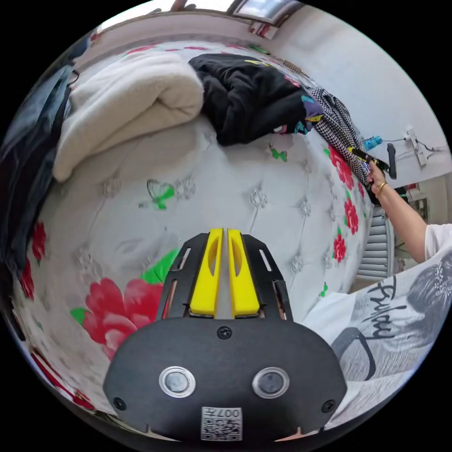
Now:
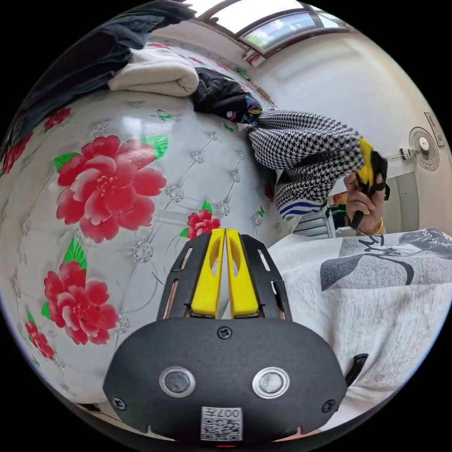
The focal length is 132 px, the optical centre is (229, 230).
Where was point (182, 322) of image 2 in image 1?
on the gripper
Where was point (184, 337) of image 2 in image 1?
on the gripper
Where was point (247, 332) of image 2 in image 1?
on the gripper
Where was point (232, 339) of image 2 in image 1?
on the gripper
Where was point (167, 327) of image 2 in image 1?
on the gripper
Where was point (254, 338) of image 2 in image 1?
on the gripper
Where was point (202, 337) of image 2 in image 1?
on the gripper
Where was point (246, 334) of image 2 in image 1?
on the gripper
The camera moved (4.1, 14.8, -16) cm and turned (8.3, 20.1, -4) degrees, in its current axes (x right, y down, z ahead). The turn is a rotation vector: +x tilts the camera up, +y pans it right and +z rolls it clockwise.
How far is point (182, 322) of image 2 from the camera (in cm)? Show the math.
Same point in image 1: it moves with the camera, so can't triangulate
Depth by eye ≈ 4.7 cm
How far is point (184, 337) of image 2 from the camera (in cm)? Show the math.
Same point in image 1: it moves with the camera, so can't triangulate
Depth by eye ≈ 4.2 cm
